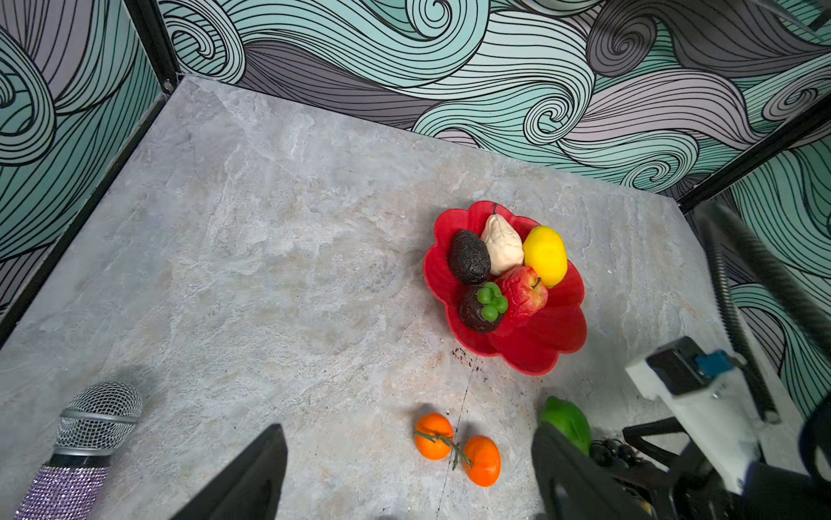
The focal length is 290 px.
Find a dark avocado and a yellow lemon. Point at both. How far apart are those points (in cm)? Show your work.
Dark avocado: pixel (468, 258), depth ≈ 40.8 cm
Yellow lemon: pixel (543, 246), depth ≈ 41.6 cm
Gap across the image ≈ 11.0 cm
Depth gap = 41.6 - 40.8 = 0.8 cm
Total distance = sqrt(gap across the image^2 + depth gap^2) = sqrt(11.0^2 + 0.8^2) = 11.0 cm
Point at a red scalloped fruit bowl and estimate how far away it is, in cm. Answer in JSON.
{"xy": [532, 342], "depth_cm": 40.6}
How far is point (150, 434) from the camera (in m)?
0.273
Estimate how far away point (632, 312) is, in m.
0.519
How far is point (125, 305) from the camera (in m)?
0.317
